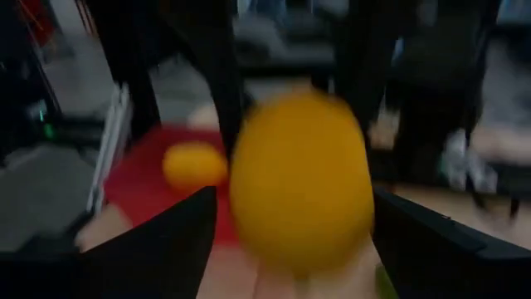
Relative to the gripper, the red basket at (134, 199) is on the left.
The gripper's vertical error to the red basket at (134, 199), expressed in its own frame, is 7.2 centimeters down.
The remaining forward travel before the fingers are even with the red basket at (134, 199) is 11.8 centimeters.
